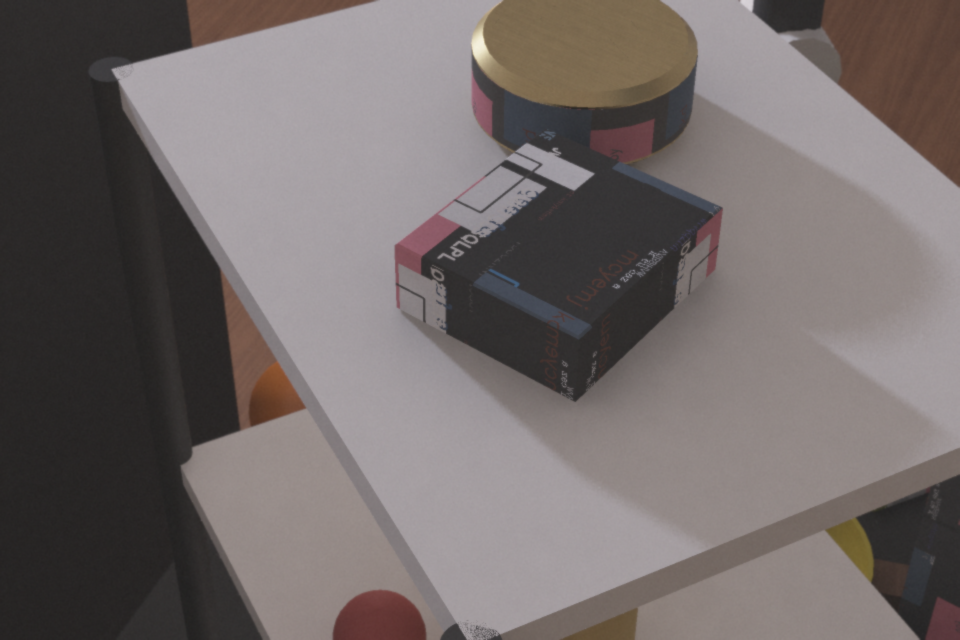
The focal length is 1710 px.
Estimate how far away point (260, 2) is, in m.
2.816
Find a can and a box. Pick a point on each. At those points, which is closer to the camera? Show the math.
Can: at (584, 74), depth ≈ 61.9 cm
Box: at (557, 261), depth ≈ 55.0 cm
Depths: 55.0 < 61.9
Closer to the camera: box
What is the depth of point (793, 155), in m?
0.642
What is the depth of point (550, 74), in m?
0.619
